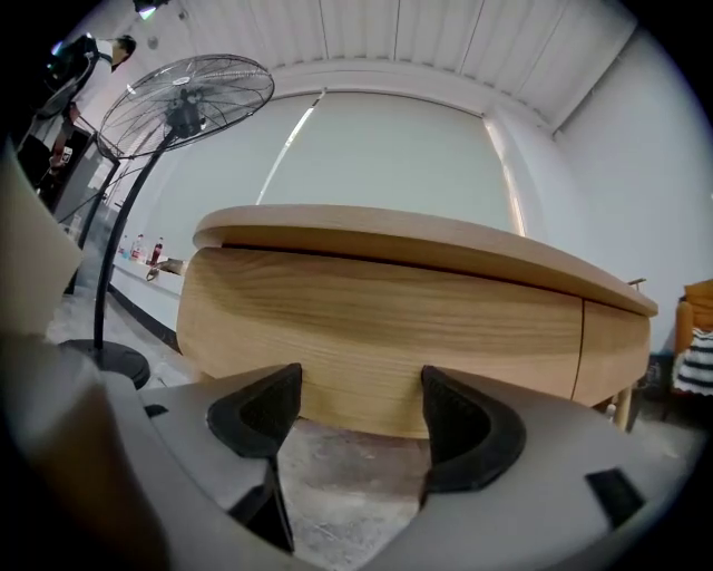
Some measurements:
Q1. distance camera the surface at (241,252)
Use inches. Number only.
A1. 4.8

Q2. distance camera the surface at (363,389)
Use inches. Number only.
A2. 3.8

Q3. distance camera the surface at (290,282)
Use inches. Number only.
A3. 4.6

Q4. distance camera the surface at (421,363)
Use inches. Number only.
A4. 3.7

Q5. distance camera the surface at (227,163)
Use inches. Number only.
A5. 40.3

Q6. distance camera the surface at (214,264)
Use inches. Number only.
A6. 4.8

